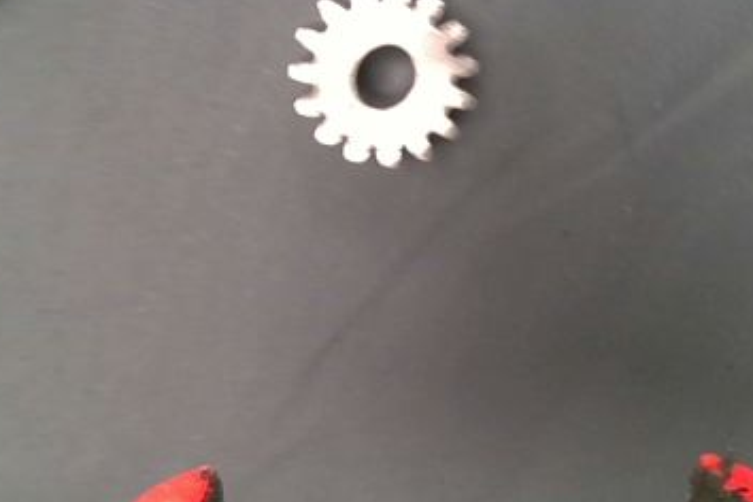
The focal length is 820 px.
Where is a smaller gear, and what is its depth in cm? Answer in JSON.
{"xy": [373, 24], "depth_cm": 18.3}
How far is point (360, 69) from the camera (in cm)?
19.5
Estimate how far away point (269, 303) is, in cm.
23.6
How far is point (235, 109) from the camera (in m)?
0.22
